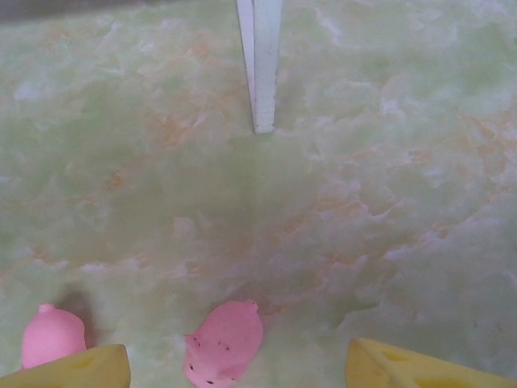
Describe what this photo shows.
Two pink toys, at least one of them shaped like a pig, sit near the bottom of a pale green marbled surface. Yellow gripper fingers reach in from the lower corners. A narrow white post or leg comes down from the top edge.
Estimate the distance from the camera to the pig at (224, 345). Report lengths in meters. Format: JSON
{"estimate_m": 0.17}
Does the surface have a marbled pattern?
Yes, it has a marbled pattern.
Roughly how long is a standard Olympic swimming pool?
50 metres
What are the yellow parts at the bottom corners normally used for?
Gripping and picking up objects
